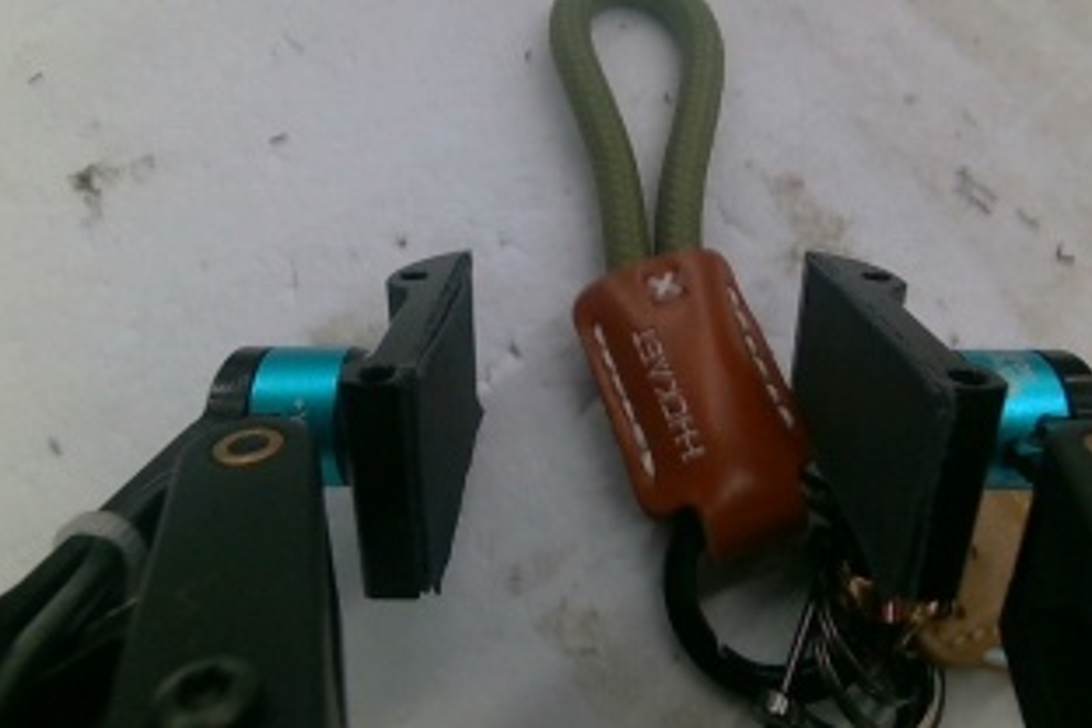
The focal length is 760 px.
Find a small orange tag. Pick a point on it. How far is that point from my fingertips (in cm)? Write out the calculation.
Where the fingertips would meet: at (635, 358), depth ≈ 11.4 cm
Small orange tag: at (698, 397), depth ≈ 10.3 cm
Ahead = object depth - fingertip depth = 10.3 - 11.4 = -1.1 cm
Right of the fingertips ≈ 0.8 cm
Down from the fingertips ≈ 0.5 cm
Distance = sqrt(ahead^2 + right^2 + down^2) = sqrt((-1.1)^2 + 0.8^2 + 0.5^2) = 1.4 cm
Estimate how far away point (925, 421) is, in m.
0.07
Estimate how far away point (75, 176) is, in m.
0.13
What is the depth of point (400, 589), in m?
0.08
